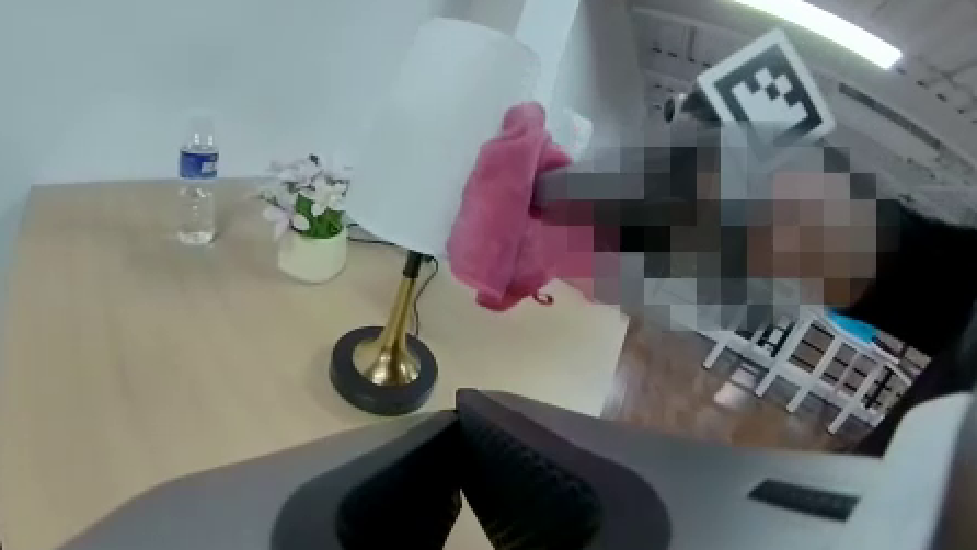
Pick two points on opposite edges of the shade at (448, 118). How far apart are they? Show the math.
Physical span ≈ 17.3 cm
Edges: (387, 239), (494, 30)
Apparent span = sqrt((494 - 387)^2 + (239 - 30)^2) = 235 px
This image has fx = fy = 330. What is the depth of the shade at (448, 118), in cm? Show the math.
Distance = focal length * physical span / apparent span = 330 * 17.3 / 235 = 24.3 cm
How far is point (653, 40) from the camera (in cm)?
366.5
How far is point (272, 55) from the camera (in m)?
0.766
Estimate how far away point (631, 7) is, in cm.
269.8
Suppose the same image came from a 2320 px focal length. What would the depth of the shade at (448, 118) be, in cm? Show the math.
Distance = focal length * physical span / apparent span = 2320 * 17.3 / 235 = 170.8 cm
